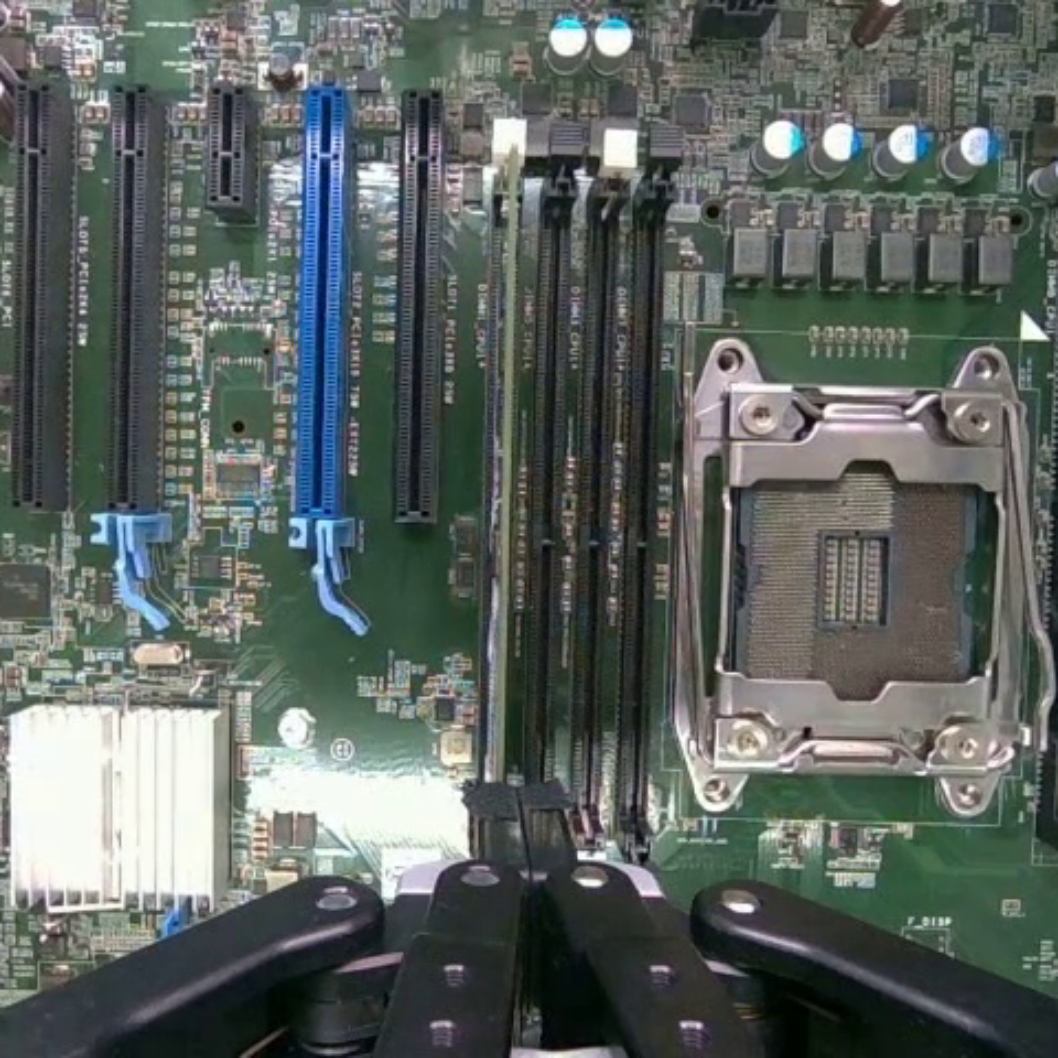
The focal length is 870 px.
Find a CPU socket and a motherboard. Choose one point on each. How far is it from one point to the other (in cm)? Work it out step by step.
CPU socket: pixel (862, 638), depth ~ 18.8 cm
Motherboard: pixel (378, 408), depth ~ 19.0 cm
Gap in the image plane ~ 11.7 cm
Depth gap = 19.0 - 18.8 = 0.2 cm
Total distance = sqrt(gap in the image plane**2 + depth gap**2) = sqrt(11.7**2 + 0.2**2) = 11.7 cm
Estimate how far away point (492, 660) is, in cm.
18.8
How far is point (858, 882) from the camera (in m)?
0.192
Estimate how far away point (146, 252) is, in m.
0.186
